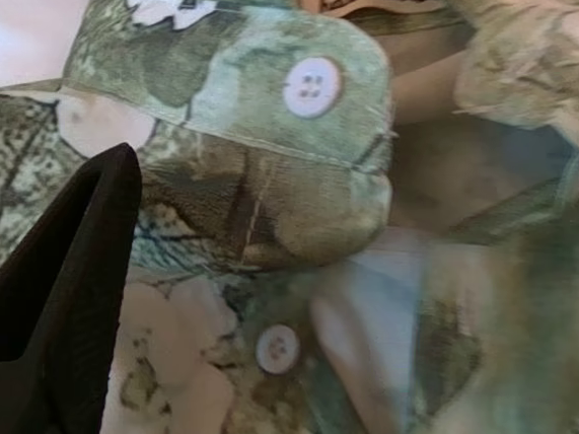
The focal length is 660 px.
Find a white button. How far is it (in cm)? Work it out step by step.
Location: (313, 84)
Opposite edges: (312, 57), (312, 117)
Size in the image = 117 - 57 = 60 px
Physical size ≈ 1.2 cm
Distance from the camera = focal length * physical size / size in the image = 660 * 1.2 / 60 = 13.2 cm
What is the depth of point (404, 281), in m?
0.175
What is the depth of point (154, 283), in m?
0.156
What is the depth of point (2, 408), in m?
0.076
